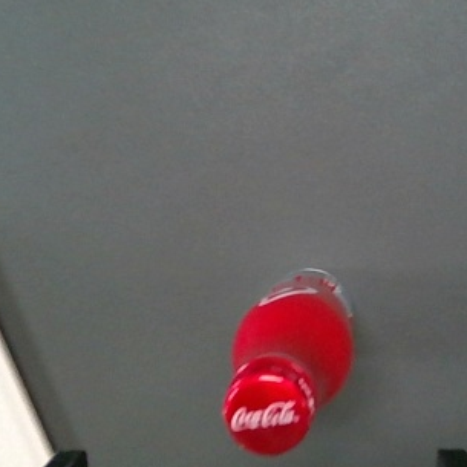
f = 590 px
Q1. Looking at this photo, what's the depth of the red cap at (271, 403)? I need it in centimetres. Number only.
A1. 17.7

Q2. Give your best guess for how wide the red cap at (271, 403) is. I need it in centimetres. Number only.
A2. 2.7

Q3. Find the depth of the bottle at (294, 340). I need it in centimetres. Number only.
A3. 22.3

